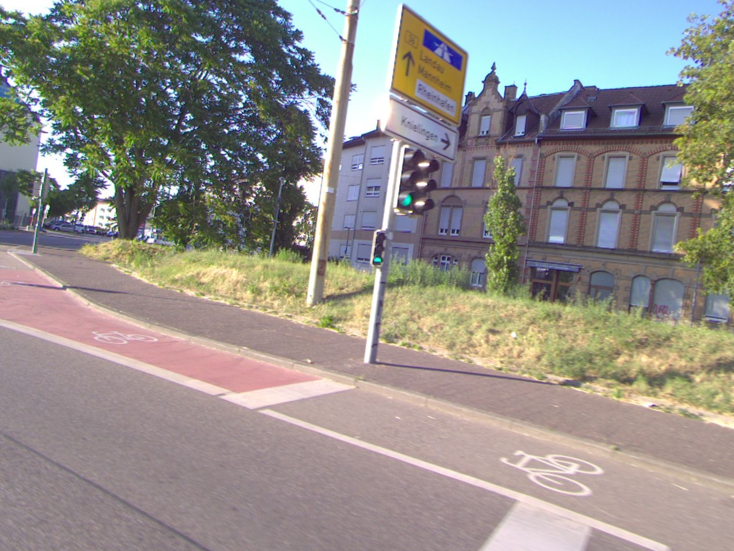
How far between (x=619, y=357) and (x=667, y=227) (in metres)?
25.0

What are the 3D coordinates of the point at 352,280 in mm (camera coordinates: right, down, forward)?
(-327, 129, 12941)

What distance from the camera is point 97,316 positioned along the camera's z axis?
943 cm

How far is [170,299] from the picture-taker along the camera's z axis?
12.2 m

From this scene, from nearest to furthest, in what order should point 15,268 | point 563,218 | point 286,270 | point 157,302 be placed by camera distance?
point 157,302 < point 286,270 < point 15,268 < point 563,218

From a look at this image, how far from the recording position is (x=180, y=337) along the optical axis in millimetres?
8237

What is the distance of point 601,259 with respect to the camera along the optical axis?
30785 mm

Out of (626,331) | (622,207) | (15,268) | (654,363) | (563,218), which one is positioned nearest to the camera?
(654,363)

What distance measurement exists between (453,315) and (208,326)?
14.8ft

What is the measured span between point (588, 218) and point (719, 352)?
25.5m

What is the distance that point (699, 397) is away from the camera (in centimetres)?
669

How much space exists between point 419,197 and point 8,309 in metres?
6.98

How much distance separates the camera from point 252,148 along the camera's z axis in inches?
1045

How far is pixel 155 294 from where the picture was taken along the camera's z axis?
1272cm

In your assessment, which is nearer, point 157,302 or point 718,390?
point 718,390

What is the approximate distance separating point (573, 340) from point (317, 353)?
435 centimetres

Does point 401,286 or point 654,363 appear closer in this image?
point 654,363

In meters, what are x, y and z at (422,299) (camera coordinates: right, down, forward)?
(1.20, 0.49, 11.23)

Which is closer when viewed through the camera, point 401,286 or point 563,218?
point 401,286

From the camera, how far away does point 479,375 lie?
24.5 feet

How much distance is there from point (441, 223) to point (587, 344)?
103 feet

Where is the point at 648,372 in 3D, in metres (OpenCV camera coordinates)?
(4.18, 1.39, 7.55)

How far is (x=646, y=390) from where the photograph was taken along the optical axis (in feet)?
22.8
